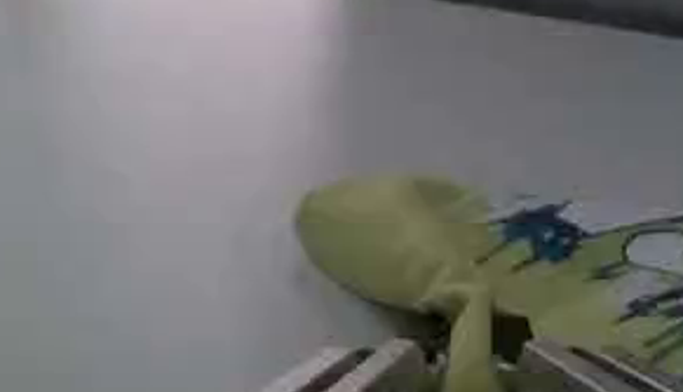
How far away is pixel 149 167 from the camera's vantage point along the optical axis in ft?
0.989

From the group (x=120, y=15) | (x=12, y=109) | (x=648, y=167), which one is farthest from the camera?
(x=120, y=15)

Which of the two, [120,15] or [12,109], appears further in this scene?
[120,15]

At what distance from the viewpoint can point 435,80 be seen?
433 mm

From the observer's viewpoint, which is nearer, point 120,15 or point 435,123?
point 435,123

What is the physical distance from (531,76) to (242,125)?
20.2 centimetres

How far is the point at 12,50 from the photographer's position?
382mm

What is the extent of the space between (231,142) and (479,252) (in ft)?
0.389

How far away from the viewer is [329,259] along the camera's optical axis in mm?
254

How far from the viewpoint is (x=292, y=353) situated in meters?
0.220

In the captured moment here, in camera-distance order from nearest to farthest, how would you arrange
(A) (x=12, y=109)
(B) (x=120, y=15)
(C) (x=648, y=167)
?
(A) (x=12, y=109), (C) (x=648, y=167), (B) (x=120, y=15)

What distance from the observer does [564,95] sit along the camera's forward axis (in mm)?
444

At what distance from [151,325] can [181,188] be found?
0.078 meters

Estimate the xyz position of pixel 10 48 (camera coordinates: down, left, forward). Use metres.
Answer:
(-0.072, 0.158, 0.385)

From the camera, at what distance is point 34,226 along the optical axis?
10.13 inches

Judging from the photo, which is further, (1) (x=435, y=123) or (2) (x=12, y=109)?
(1) (x=435, y=123)

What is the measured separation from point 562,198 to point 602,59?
0.236m

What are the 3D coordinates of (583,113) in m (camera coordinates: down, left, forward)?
(-0.046, -0.136, 0.421)

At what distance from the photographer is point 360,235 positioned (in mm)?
255

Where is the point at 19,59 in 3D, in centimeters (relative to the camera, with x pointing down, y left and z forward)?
(-6.4, 15.0, 37.4)

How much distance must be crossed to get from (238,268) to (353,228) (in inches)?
1.52

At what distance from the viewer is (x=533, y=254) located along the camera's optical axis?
27.6 cm
